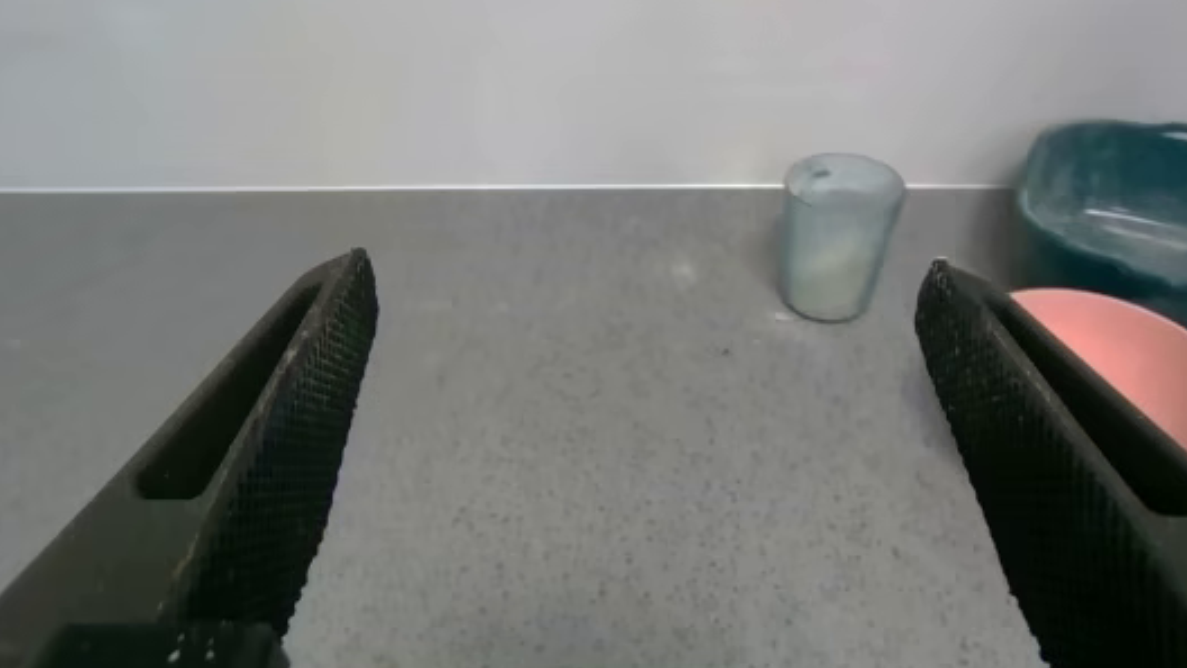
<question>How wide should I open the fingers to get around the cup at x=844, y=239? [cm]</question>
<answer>7.3</answer>
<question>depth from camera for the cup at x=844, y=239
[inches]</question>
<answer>20.2</answer>
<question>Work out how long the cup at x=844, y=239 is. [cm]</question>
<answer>13.2</answer>
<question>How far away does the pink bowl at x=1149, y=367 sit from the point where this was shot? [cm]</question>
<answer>44.6</answer>
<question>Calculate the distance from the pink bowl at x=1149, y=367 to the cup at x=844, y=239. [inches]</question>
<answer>7.8</answer>
